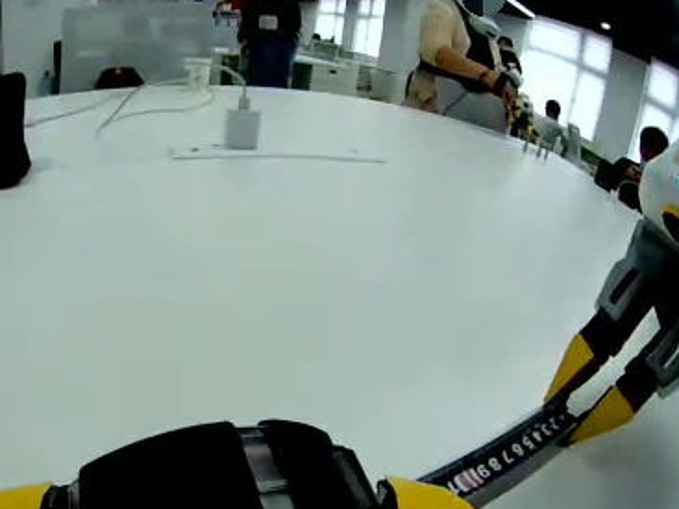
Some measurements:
Query: How do the point at (354, 291) and the point at (335, 13) compare, which is closer to the camera? Answer in a sentence.
Result: That's the point at (354, 291).
Query: Looking from the camera, how much further away is the point at (404, 45) than the point at (515, 295)? Tell me briefly.
Result: 205.0 inches.
Query: distance from the point at (474, 150) to the point at (404, 45)? Tell me briefly.
Result: Looks like 221.4 inches.
Query: Find the distance between the point at (409, 369) and the camera. Answer in a sentence.
Result: The point at (409, 369) sits about 9.0 inches away.
